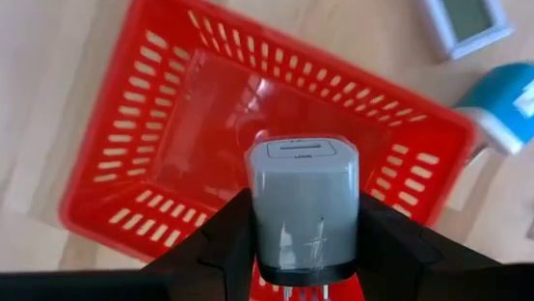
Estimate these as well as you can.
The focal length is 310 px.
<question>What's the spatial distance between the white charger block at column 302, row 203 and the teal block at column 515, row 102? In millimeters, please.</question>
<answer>About 139mm.</answer>
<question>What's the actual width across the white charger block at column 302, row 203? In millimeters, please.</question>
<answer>About 29mm.</answer>
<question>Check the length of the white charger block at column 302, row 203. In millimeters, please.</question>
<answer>About 44mm.</answer>
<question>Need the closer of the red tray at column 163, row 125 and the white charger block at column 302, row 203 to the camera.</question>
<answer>The white charger block.</answer>
